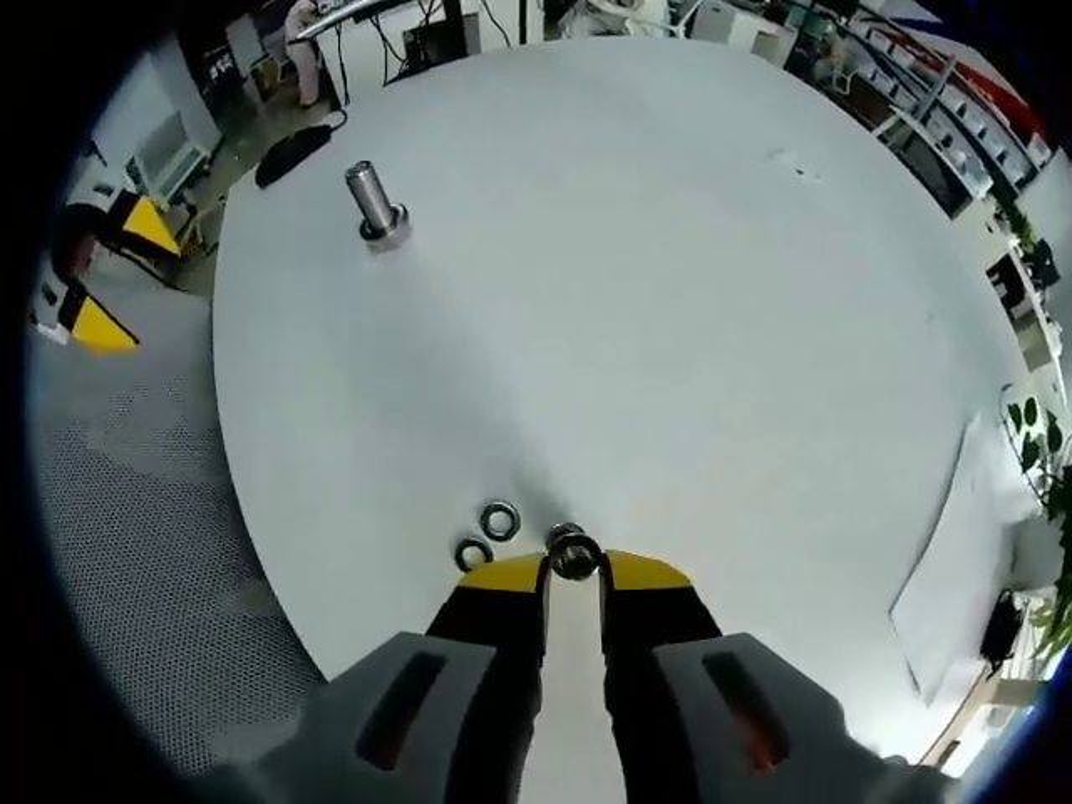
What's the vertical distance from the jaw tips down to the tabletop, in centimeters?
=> The tips are 3.5 centimeters up.
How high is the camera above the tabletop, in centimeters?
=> The camera is at 17.3 centimeters.
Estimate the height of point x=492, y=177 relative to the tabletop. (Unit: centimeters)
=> Its height is 0.0 centimeters.
